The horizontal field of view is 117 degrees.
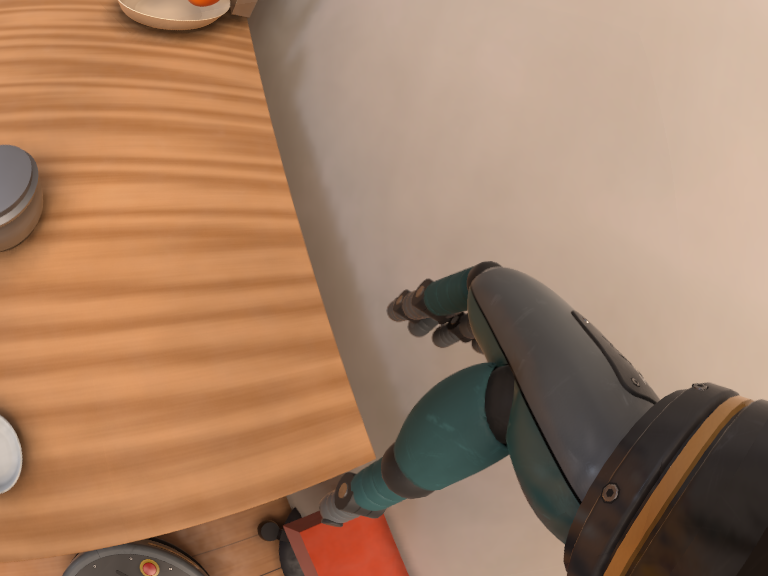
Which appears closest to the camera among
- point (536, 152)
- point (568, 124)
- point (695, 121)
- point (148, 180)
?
point (695, 121)

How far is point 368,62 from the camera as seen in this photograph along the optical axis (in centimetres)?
54.3

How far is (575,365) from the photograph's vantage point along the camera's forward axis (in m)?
0.080

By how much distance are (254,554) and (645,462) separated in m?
1.220

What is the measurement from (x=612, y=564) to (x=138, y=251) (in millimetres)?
481

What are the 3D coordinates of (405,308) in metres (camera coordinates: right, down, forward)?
(0.011, 0.011, 0.198)

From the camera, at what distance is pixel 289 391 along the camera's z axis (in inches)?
16.70

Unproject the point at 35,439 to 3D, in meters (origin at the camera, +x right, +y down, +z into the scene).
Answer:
(-0.340, 0.148, 0.235)

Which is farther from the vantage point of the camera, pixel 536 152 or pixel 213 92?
pixel 213 92

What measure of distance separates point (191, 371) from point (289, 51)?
2.473ft

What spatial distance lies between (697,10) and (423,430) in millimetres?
411

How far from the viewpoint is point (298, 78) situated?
2.371 ft

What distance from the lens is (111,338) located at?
0.327m

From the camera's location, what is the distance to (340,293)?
662mm

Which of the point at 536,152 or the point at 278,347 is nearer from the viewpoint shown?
the point at 536,152

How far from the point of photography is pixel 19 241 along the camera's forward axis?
27.8 cm

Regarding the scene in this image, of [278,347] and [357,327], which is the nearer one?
[278,347]

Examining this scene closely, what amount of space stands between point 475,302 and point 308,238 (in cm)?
64.4

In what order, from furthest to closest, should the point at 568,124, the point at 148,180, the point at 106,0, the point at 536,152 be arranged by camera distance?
the point at 106,0 → the point at 148,180 → the point at 536,152 → the point at 568,124

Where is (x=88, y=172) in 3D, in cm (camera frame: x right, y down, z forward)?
(-38.5, -15.0, 37.0)

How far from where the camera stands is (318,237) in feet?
2.306

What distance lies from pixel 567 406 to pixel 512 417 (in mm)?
16

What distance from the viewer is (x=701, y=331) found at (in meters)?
0.245
